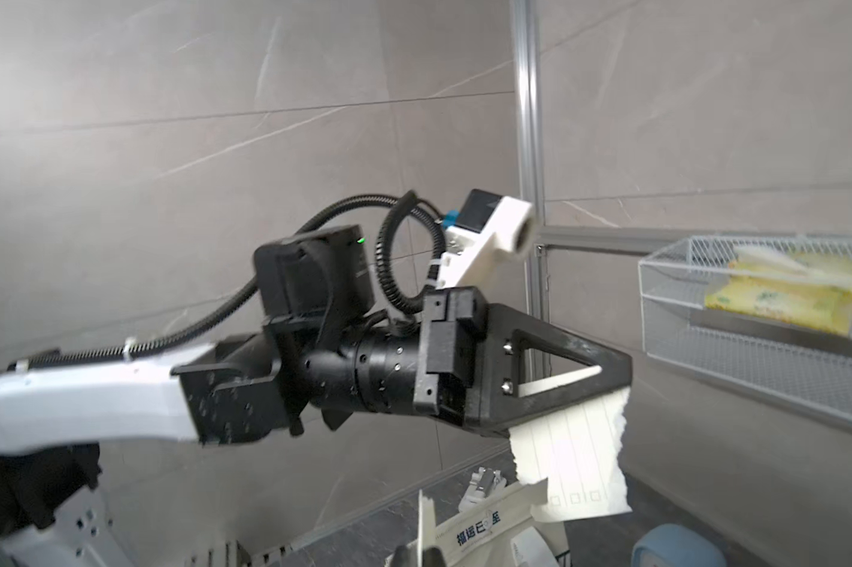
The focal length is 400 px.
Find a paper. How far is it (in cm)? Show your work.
Location: (567, 445)
Opposite edges: (515, 463), (618, 451)
Size in pixels = sqrt((618 - 515)**2 + (463 - 451)**2) = 104 px
Physical size ~ 5.1 cm
Distance = focal length * physical size / size in pixels = 400 * 5.1 / 104 = 19.6 cm
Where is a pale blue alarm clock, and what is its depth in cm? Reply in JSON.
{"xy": [679, 564], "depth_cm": 48.4}
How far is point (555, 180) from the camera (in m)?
0.806
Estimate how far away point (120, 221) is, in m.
0.583
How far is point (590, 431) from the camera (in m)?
0.204
